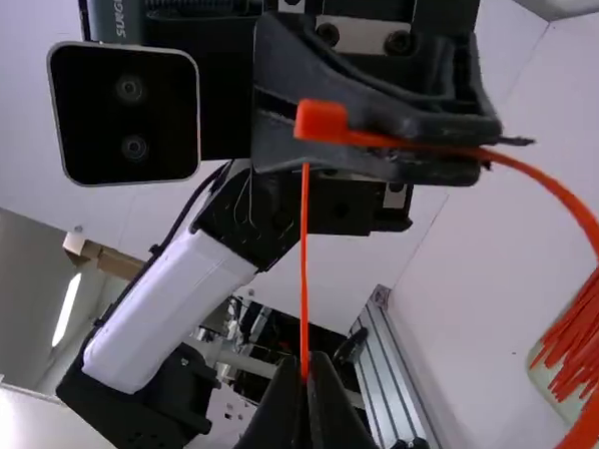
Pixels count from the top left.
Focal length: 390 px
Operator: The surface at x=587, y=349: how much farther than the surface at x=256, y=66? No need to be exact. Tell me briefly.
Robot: The surface at x=587, y=349 is 0.30 m farther back.
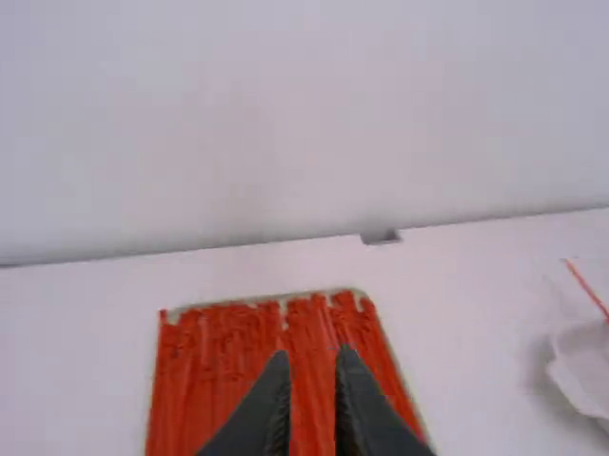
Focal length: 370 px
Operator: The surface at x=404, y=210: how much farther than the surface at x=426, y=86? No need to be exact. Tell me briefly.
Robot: The surface at x=404, y=210 is 0.12 m farther back.
